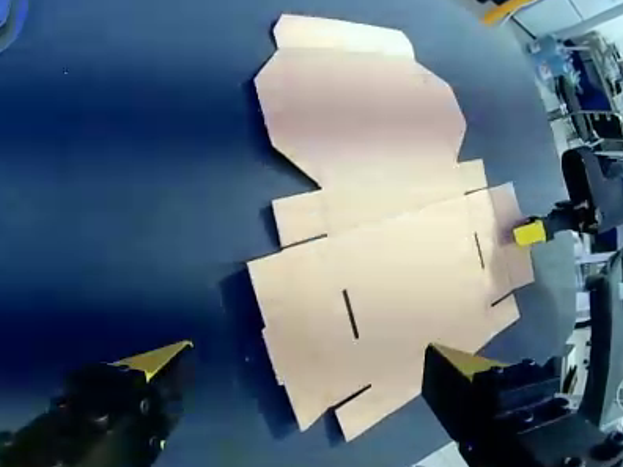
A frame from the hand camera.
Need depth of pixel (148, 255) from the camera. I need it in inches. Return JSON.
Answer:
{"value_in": 8.0}
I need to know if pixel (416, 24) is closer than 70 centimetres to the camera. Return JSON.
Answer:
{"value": true}
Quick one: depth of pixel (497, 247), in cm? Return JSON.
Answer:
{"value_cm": 39.0}
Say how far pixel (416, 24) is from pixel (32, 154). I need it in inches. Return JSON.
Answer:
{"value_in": 18.6}
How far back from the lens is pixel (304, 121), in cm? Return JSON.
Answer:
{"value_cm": 27.0}
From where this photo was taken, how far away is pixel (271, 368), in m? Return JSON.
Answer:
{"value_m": 0.232}
